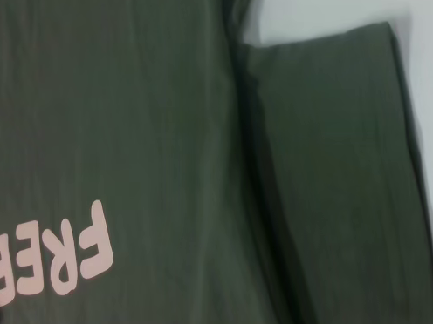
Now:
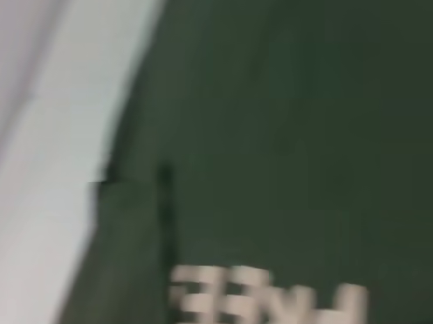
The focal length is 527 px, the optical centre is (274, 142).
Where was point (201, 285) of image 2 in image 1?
out of view
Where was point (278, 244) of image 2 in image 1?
[42, 193]
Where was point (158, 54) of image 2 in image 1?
out of view
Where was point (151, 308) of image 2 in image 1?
out of view
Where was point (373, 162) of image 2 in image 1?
[87, 96]
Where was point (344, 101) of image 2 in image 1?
[56, 52]
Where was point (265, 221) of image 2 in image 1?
[28, 179]
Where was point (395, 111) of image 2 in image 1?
[92, 47]
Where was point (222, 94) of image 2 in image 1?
out of view
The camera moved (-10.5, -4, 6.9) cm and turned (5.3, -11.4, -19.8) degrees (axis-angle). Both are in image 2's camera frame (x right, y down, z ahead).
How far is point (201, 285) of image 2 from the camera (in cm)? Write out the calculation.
In image 1: out of view, so can't triangulate
Estimated depth ≈ 38.8 cm
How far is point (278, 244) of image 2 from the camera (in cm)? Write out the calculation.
In image 1: (42, 193)
Lens distortion: small
Without the rotation = (42, 193) rotated by (-5.3, 11.4, 19.8) degrees = (144, 177)
Parallax in x = 144 - 278 = -134 px
Pixels from centre = 144 - 274 = -130 px
Depth = (focal length · move right - pixels from centre · move ahead) / parallax = (527 · (-10.5) - (-130) · 6.9) / (-134) = (-5533.5 - (-897)) / (-134) = -4636.5 / (-134) = 34.6 cm
